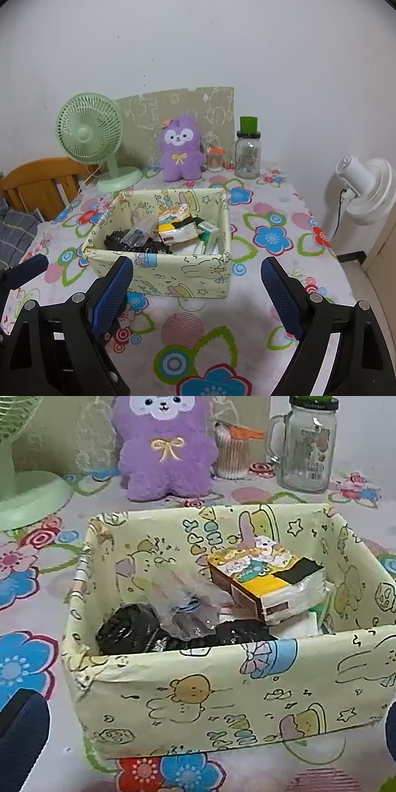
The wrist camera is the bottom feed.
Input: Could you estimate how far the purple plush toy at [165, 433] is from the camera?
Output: Somewhere near 50.9 cm.
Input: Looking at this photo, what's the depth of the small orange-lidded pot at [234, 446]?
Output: The small orange-lidded pot at [234, 446] sits about 56.9 cm away.
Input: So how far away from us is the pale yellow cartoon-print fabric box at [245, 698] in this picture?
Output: I'd say 20.6 cm.
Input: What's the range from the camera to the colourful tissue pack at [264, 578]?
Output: Somewhere near 24.1 cm.
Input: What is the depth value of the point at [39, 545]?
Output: That's 45.6 cm.
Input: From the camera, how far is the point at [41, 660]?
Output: The depth is 31.4 cm.
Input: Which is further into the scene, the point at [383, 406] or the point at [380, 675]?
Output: It's the point at [383, 406].
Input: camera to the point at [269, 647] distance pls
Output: The depth is 18.9 cm.
